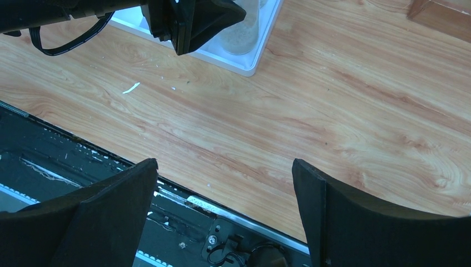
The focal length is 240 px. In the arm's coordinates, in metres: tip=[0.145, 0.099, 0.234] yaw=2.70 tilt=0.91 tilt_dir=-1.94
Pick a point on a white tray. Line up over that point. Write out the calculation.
White tray: at (128, 16)
Going straight down, the gripper lands at: (242, 150)
Gap right in the image ~ -0.187 m
Gap up in the image ~ 0.216 m
Image right, in the arm's axes = (cos(yaw), sin(yaw)) = (cos(2.70), sin(2.70)) = (-0.904, 0.427)
Image up, in the arm's axes = (-sin(yaw), cos(yaw)) = (-0.427, -0.904)
Move = gap right * image right + gap up * image up = -0.187 * (-0.904, 0.427) + 0.216 * (-0.427, -0.904) = (0.077, -0.275) m
Goal = tip + move = (0.145, 0.099) + (0.077, -0.275) = (0.222, -0.176) m
Length of the move = sqrt(0.077**2 + (-0.275)**2) = 0.286 m
Lined up before moving (within 0.02 m)? 0.286 >= 0.02, so no
